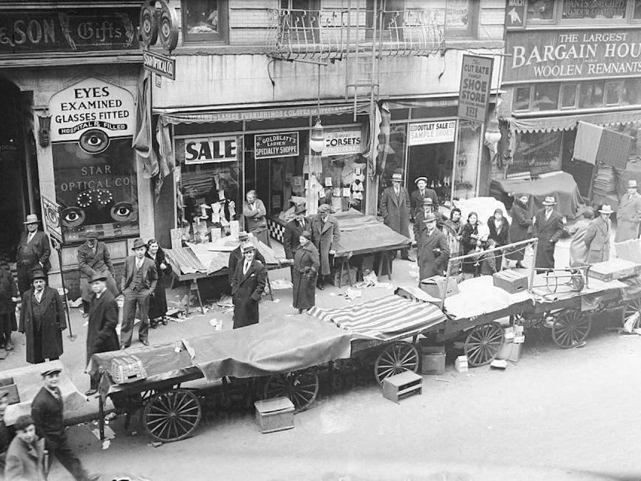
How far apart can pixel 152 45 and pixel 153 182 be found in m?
3.01

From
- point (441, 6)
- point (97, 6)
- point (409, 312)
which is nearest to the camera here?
point (409, 312)

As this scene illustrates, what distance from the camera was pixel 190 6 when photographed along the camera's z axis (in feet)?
53.7

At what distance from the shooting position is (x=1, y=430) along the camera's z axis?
9331 millimetres

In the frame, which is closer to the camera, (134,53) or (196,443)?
(196,443)

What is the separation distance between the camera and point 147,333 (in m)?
14.0

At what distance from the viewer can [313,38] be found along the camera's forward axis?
57.5ft

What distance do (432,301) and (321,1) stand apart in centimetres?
837

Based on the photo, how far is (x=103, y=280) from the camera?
11701 millimetres

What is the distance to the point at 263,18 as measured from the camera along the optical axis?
17.1m

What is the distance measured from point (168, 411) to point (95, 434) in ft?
3.92

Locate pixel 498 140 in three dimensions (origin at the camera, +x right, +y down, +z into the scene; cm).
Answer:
(470, -265, 1998)

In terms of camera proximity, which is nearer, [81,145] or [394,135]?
[81,145]

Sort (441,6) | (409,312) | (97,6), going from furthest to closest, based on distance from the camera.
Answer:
(441,6) → (97,6) → (409,312)

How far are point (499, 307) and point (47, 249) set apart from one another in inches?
336

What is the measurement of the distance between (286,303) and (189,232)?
3020mm

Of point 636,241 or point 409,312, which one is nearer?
point 409,312

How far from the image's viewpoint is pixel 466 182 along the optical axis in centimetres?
2126

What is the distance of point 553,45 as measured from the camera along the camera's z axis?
2178cm

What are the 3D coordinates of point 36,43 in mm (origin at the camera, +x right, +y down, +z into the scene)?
(-5519, -3831, 14547)

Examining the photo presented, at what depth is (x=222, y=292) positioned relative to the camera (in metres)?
15.9

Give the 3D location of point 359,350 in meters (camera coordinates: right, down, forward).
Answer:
(0.61, 1.72, 11.80)

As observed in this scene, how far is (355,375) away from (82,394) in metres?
4.52
